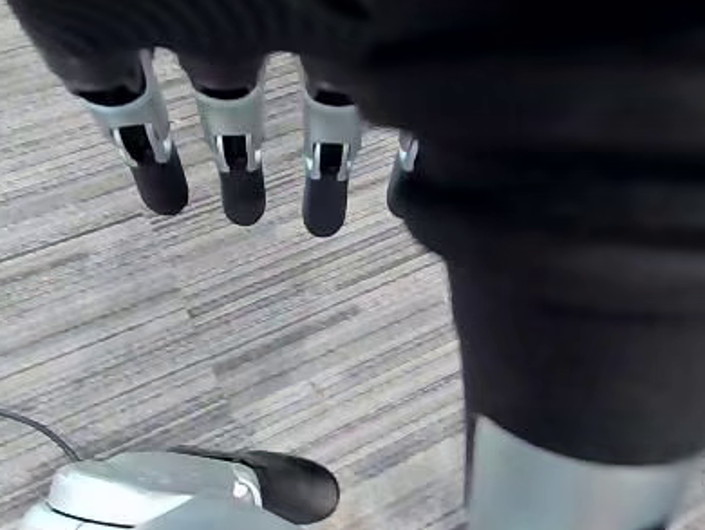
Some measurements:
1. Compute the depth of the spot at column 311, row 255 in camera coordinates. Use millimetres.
~644 mm
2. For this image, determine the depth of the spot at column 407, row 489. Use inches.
~23 in
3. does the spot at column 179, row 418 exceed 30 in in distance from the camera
no
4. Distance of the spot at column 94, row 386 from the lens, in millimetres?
~543 mm
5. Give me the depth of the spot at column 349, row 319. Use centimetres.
~63 cm
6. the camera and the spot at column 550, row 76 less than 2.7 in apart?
yes
